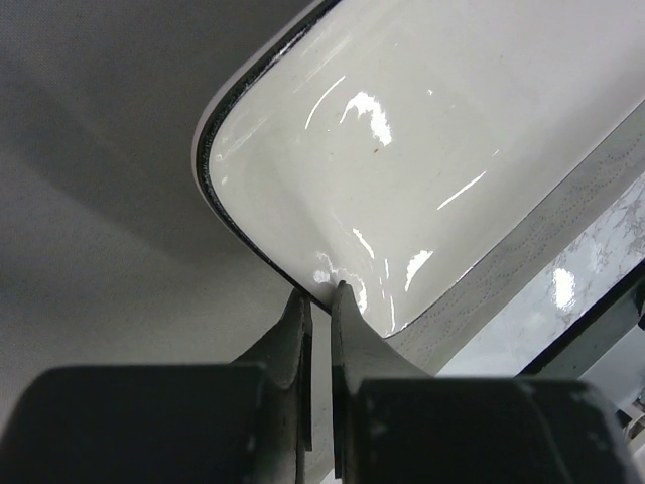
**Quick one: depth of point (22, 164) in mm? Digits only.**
107

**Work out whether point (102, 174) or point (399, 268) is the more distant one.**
point (399, 268)

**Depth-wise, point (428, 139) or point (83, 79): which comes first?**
point (83, 79)

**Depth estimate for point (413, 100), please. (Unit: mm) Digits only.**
157

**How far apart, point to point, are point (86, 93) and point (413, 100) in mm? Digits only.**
113

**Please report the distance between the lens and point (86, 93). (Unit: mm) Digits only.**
106

